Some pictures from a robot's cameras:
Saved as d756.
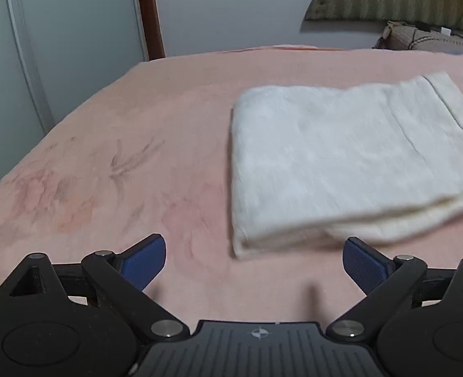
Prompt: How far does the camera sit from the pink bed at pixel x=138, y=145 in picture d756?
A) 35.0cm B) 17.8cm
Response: A) 35.0cm

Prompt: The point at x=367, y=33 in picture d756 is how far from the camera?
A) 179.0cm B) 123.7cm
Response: B) 123.7cm

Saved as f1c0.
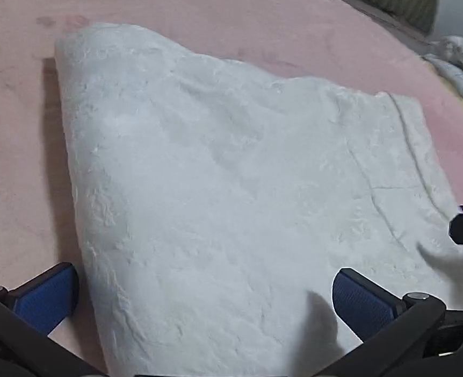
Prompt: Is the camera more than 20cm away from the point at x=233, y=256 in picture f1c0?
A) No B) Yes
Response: A) No

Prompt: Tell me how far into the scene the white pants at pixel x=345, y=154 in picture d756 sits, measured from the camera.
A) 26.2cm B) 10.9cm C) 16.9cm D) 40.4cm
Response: A) 26.2cm

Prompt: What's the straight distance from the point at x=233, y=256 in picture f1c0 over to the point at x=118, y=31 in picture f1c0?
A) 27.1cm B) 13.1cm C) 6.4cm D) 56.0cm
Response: B) 13.1cm

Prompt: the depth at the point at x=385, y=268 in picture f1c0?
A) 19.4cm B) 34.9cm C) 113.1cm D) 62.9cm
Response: A) 19.4cm

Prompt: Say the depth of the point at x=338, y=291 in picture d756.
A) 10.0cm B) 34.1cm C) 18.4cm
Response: C) 18.4cm

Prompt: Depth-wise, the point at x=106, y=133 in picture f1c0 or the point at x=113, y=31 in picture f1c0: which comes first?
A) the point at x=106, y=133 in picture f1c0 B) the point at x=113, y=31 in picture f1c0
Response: A) the point at x=106, y=133 in picture f1c0

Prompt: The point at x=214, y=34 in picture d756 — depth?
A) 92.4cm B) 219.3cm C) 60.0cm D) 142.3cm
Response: D) 142.3cm

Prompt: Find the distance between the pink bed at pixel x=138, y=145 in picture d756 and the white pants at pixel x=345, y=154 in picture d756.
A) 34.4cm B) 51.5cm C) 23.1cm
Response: C) 23.1cm

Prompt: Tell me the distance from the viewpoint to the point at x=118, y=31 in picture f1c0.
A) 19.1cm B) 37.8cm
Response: A) 19.1cm

